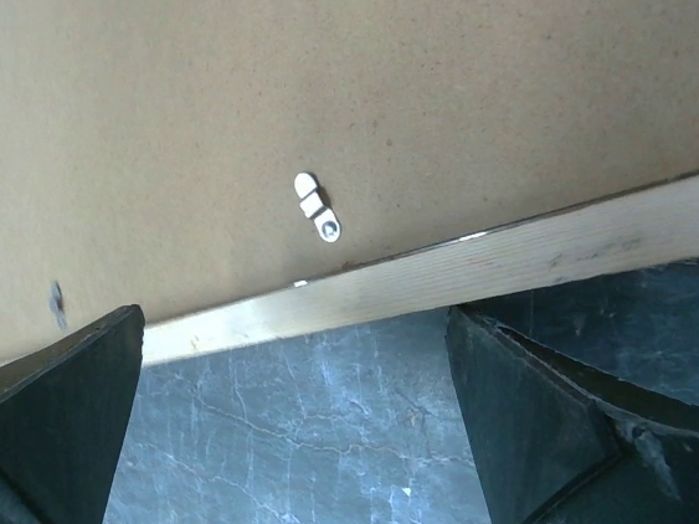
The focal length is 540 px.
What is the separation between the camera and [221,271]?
7.64 inches

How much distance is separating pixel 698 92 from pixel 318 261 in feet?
0.343

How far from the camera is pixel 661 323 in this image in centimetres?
13.0

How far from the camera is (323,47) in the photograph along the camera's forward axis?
157 millimetres

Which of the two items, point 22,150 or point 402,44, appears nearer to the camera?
point 402,44

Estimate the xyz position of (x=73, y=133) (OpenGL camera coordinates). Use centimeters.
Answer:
(-12.7, 5.9, -23.5)

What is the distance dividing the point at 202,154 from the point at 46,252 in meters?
0.126

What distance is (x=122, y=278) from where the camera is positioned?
0.740ft

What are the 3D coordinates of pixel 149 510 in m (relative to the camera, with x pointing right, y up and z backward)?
(-0.096, -0.119, -0.249)

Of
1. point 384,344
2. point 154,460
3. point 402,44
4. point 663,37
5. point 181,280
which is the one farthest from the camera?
point 154,460

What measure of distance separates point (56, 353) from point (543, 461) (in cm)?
9.1

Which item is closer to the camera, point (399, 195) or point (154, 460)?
point (399, 195)

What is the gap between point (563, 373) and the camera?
0.097 metres

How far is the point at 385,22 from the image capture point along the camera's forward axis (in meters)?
0.147

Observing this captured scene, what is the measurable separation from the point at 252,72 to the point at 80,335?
103 millimetres

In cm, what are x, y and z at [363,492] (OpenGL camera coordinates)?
(0.4, -7.7, -18.1)

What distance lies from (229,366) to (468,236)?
0.116 meters

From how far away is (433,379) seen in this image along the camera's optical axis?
16.3cm

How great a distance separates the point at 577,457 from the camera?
3.28 inches

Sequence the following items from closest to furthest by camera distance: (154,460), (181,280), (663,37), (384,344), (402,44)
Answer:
(663,37), (402,44), (384,344), (181,280), (154,460)

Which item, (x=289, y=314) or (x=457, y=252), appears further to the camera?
(x=289, y=314)

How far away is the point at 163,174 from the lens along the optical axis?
20.4cm

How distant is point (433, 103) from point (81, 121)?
0.552ft
